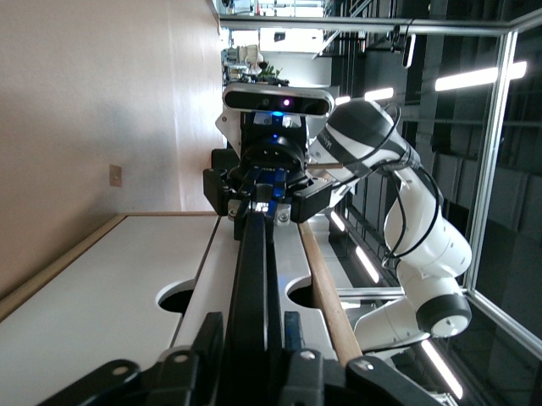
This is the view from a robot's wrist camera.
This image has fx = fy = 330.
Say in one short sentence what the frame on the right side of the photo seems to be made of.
The frame seems to be made of metal.
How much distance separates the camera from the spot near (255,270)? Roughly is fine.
7 inches
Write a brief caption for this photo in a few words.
Robot arm beside white panels, seen from a gripper
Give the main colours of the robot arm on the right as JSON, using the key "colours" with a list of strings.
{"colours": ["white", "black"]}
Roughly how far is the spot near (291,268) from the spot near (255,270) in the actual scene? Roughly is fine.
3 inches
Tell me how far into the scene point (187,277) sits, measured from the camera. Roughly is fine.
9 inches
